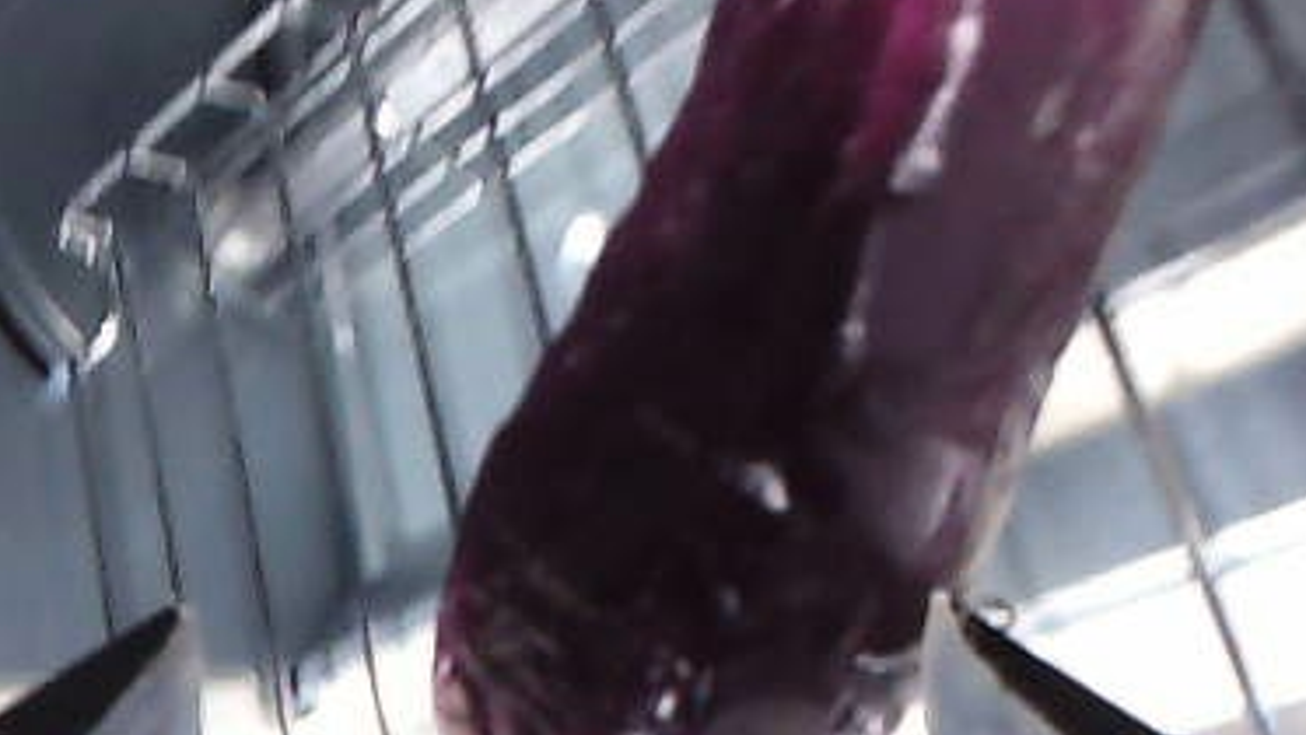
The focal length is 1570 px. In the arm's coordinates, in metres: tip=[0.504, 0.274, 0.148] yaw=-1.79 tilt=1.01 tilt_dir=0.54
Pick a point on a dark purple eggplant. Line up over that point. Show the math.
Dark purple eggplant: pixel (898, 208)
Spot straight below the gripper: (576, 646)
Error right in the picture ≈ 0.028 m
Error up in the picture ≈ 0.035 m
Picture right, in the arm's axes = (cos(yaw), sin(yaw)) = (cos(-1.79), sin(-1.79)) = (-0.217, -0.976)
Picture up, in the arm's axes = (-sin(yaw), cos(yaw)) = (0.976, -0.217)
Move = error right × picture right + error up × picture up = 0.028 × (-0.217, -0.976) + 0.035 × (0.976, -0.217) = (0.028, -0.035) m
New position = tip + move = (0.504, 0.274) + (0.028, -0.035) = (0.532, 0.239) m
Length of the move = √(0.028² + (-0.035)²) = 0.045 m
Lined up before the move (within 0.02 m)? 0.045 ≥ 0.02, so no
